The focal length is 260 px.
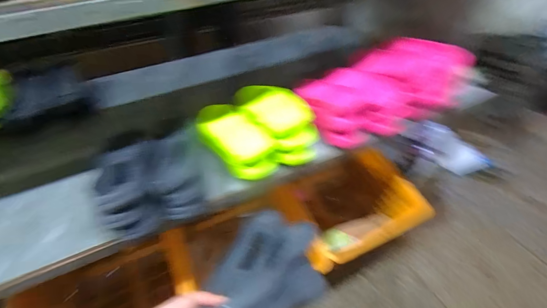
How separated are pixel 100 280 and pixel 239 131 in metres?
1.04

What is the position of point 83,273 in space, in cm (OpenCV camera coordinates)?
(-84.9, 53.2, 117.3)

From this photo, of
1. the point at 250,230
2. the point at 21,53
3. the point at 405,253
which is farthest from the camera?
the point at 405,253

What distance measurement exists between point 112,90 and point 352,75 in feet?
3.37

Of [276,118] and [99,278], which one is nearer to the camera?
[276,118]

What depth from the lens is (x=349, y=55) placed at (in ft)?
3.68

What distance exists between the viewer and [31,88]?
95.4 cm

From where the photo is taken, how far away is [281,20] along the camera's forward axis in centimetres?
126.2

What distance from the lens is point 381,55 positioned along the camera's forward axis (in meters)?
0.78

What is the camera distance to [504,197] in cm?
177.7

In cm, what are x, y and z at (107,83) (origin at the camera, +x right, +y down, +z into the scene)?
(-71.1, -30.4, 112.7)

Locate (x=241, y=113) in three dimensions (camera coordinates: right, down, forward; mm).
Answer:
(-87, -108, 708)

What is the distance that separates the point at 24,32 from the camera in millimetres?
367

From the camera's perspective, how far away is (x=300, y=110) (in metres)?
0.65

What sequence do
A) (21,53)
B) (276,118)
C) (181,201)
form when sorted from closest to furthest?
1. (181,201)
2. (276,118)
3. (21,53)

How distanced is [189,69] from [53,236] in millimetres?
848

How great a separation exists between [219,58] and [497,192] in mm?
2011

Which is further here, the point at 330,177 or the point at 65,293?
the point at 330,177

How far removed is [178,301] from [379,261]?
1.30 metres

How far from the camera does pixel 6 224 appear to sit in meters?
0.56

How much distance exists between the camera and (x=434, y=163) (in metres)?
1.18

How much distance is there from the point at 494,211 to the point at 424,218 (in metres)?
1.12

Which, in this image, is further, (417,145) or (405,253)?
(405,253)
